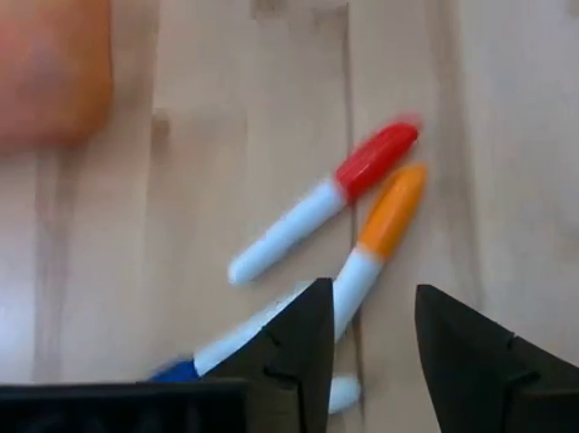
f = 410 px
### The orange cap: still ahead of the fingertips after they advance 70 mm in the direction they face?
no

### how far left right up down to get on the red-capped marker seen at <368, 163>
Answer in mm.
left by 0 mm, up by 28 mm

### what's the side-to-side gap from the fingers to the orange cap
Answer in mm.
right by 11 mm

